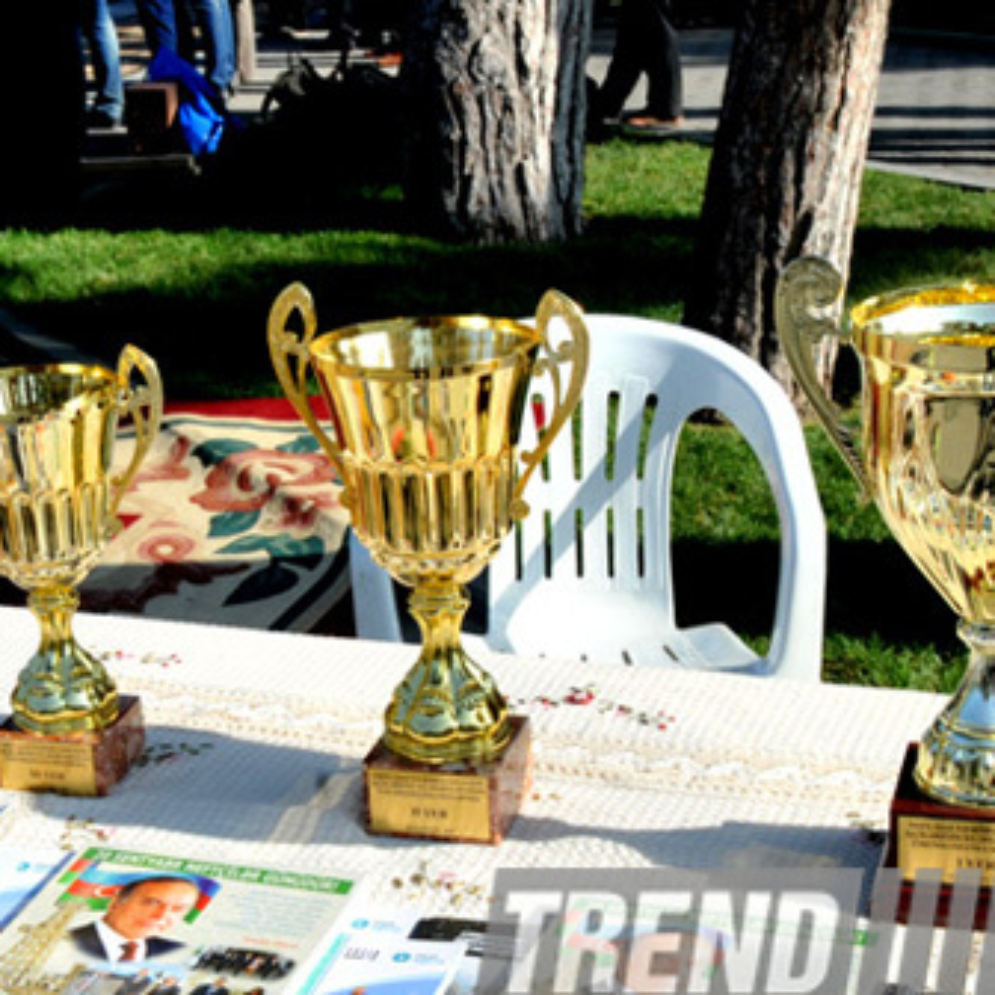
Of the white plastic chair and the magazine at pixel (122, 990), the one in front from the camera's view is the magazine.
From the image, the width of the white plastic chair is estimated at 0.5 m.
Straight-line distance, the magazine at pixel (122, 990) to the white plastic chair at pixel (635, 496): 1.2 m.
